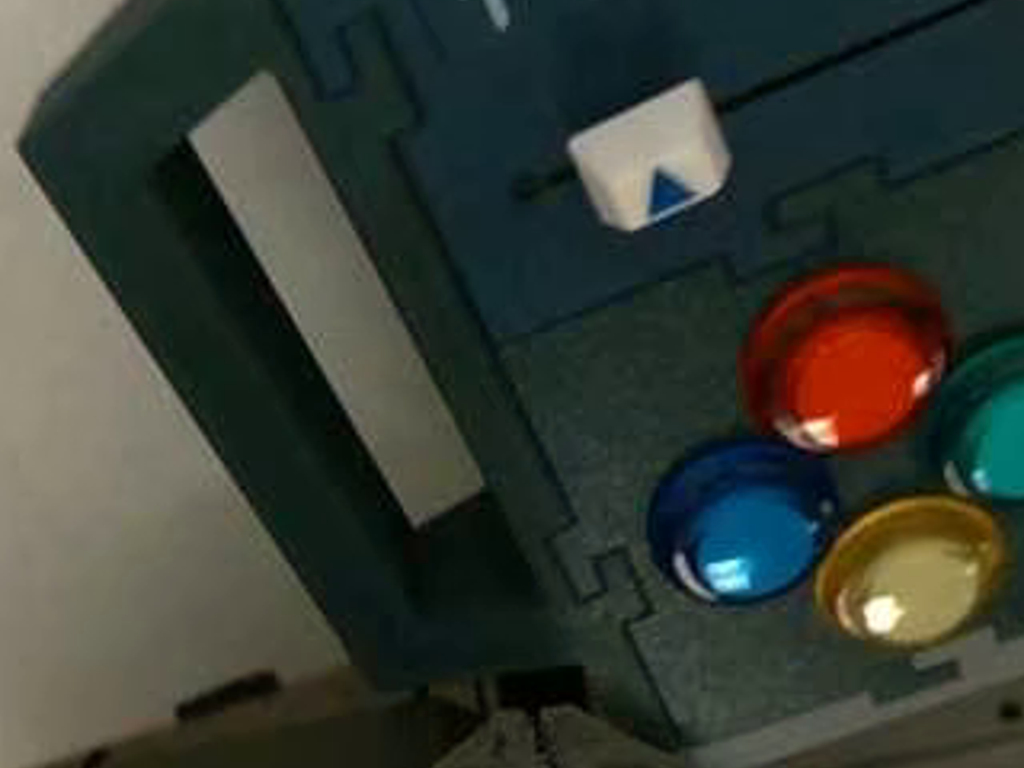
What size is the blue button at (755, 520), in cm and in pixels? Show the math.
Actual span ≈ 3.2 cm
Edge pixels: (648, 520), (836, 520)
Apparent span = 836 - 648 = 188 px
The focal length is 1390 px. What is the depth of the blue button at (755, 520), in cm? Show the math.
Depth = focal length · actual span / apparent span = 1390 · 3.2 / 188 = 23.7 cm
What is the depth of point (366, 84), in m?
0.188
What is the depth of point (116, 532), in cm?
34.4
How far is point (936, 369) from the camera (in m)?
0.215
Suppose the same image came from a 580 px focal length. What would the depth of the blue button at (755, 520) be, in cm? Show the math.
Depth = focal length · actual span / apparent span = 580 · 3.2 / 188 = 9.9 cm
